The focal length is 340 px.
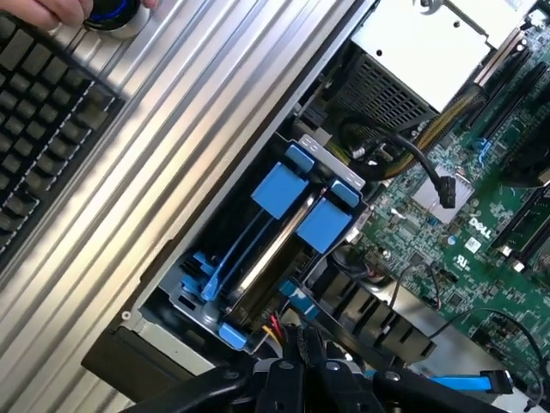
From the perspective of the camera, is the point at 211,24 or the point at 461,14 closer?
the point at 461,14

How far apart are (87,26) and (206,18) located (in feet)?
0.372

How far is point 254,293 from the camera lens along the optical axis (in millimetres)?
201

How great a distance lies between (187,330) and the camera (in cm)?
19.4

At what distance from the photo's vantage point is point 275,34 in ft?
1.122

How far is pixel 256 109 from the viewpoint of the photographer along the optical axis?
347 millimetres

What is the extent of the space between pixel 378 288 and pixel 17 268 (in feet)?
1.251

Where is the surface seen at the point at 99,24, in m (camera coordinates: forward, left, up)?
(0.313, 0.164, 0.174)

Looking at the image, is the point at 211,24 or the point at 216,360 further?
the point at 211,24

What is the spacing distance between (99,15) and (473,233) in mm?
413

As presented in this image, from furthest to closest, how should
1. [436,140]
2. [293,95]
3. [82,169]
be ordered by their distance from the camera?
[82,169], [436,140], [293,95]

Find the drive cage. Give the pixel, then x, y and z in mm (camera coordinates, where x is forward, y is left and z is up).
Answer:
(186, 297), at (214, 56, -55)

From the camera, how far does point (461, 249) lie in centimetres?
33.7

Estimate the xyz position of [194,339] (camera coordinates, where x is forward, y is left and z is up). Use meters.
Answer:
(0.191, 0.045, -0.073)

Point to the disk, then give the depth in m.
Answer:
(278, 248), 0.199 m

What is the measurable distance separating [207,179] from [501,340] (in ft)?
1.132

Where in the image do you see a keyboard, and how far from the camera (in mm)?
(43,112), 304 mm

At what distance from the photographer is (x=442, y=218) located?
0.323m

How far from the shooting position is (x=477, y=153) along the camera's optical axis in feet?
1.051

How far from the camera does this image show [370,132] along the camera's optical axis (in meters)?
0.279
